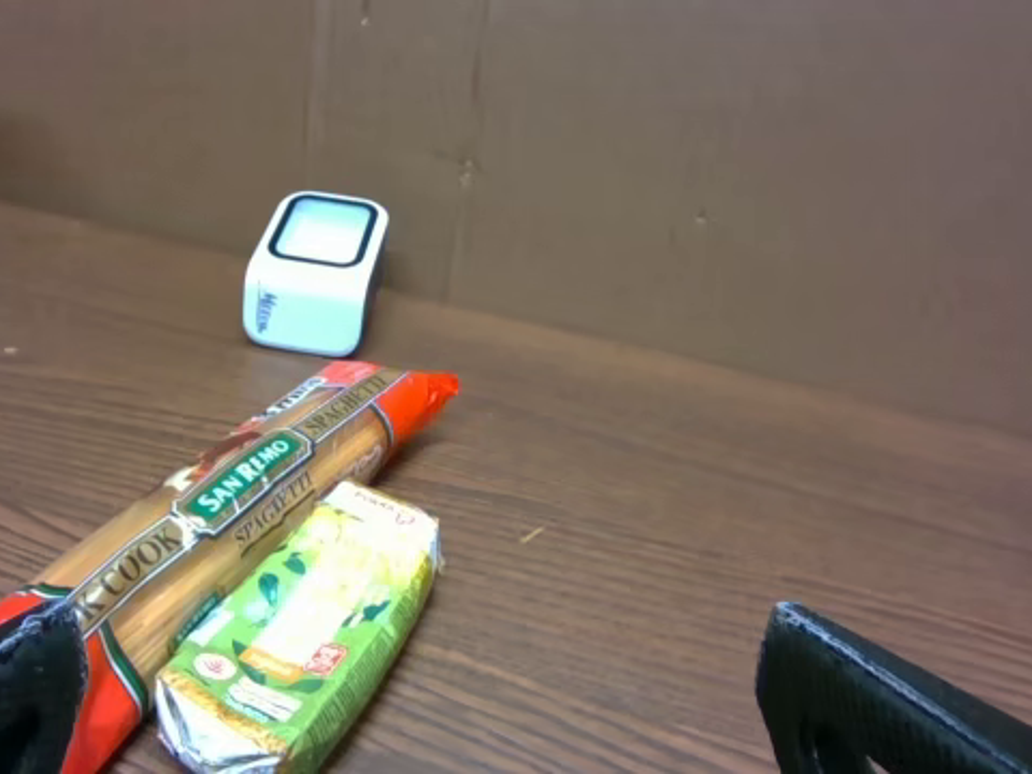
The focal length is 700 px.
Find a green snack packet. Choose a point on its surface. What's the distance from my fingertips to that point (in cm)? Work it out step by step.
Where the fingertips would meet: at (416, 640), depth ~ 9.5 cm
Green snack packet: at (267, 680), depth ~ 24.3 cm
Forward = object depth - fingertip depth = 24.3 - 9.5 = 14.8 cm
Right of the fingertips ~ -5.2 cm
Down from the fingertips ~ 6.9 cm
Total distance = sqrt(forward**2 + right**2 + down**2) = sqrt(14.8**2 + (-5.2)**2 + 6.9**2) = 17.1 cm
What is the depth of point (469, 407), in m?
0.480
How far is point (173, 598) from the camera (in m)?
0.259
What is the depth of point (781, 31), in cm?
47.9
